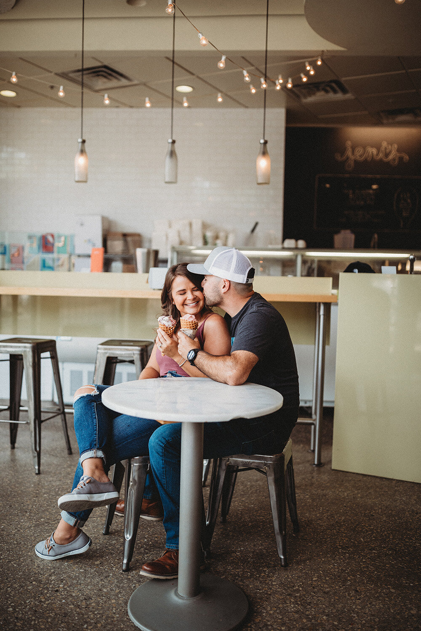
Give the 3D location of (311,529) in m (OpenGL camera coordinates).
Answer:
(0.47, -1.00, -2.35)

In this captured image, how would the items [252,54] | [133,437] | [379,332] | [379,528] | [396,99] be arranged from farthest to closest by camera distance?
1. [396,99]
2. [252,54]
3. [379,332]
4. [379,528]
5. [133,437]

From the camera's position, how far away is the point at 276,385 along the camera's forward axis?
201 cm

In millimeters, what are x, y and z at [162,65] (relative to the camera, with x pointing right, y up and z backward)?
(-487, 2549, -5102)

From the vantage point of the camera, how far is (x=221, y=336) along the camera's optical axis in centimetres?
206

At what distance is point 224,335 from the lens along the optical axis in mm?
2068

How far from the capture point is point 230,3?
4461mm

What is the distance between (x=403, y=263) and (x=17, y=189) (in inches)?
201

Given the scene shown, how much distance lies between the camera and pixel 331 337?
167 inches

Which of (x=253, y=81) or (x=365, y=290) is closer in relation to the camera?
(x=365, y=290)

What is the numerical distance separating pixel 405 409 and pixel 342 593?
1.39 m

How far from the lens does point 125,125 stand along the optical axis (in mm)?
6680

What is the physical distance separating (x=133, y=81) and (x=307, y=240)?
306 cm

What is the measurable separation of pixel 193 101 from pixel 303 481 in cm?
502

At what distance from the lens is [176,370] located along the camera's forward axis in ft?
7.40

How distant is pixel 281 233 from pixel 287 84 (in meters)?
1.84

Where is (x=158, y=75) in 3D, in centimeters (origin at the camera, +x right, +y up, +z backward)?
(-56, 258, -539)

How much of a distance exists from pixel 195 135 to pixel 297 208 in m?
1.71

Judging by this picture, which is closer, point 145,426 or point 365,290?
point 145,426

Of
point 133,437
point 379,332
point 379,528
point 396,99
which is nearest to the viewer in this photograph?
point 133,437

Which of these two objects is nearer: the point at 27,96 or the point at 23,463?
the point at 23,463

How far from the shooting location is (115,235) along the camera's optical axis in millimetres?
6586

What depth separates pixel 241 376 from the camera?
185 cm
